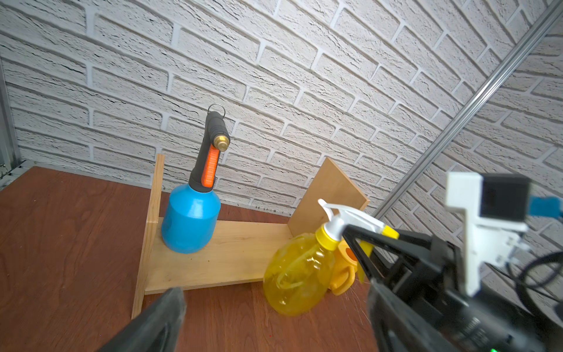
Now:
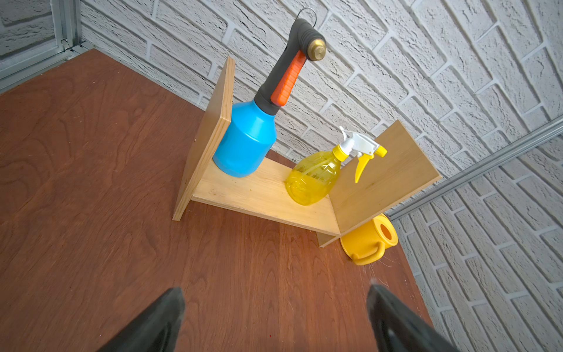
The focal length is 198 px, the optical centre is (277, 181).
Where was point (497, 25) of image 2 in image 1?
[380, 66]
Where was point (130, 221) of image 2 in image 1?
[83, 339]
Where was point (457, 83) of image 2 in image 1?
[370, 111]
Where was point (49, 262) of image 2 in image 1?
out of view
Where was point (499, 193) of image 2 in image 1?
[439, 185]
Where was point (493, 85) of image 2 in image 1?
[398, 105]
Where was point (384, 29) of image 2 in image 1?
[296, 88]
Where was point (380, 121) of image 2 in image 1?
[321, 154]
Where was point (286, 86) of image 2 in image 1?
[208, 171]
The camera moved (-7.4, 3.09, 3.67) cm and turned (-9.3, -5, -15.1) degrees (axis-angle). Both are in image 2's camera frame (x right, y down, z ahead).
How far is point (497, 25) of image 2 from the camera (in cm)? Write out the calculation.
Match in image 1: (380, 66)
Lens distortion: small, but non-square pixels can throw off triangulation
Depth by eye ≈ 43.5 cm
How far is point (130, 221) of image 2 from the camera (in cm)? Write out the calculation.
Match in image 1: (83, 339)
Lens distortion: small, but non-square pixels can throw off triangulation
Depth by eye ≈ 30.9 cm
